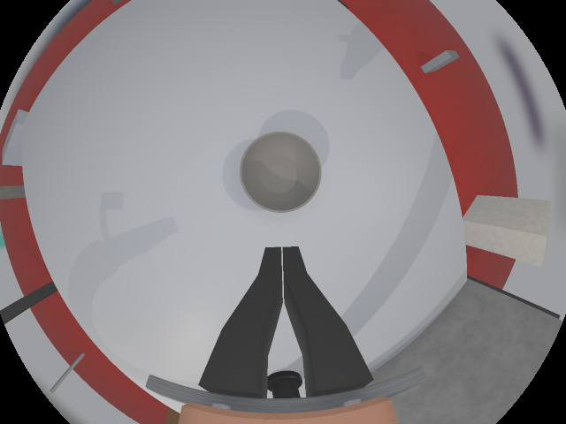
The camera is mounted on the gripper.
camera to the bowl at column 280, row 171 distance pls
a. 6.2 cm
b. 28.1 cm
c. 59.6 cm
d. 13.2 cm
b

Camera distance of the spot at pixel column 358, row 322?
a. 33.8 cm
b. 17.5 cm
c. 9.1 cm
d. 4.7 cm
a

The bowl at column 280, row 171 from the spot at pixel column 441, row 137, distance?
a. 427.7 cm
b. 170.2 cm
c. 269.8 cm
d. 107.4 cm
b

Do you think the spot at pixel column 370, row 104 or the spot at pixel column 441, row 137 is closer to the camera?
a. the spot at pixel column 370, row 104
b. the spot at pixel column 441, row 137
a

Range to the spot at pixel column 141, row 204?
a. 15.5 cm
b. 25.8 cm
b

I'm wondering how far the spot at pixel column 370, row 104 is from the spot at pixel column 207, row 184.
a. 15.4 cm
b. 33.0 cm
b

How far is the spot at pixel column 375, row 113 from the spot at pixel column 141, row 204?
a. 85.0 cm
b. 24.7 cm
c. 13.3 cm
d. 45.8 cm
d

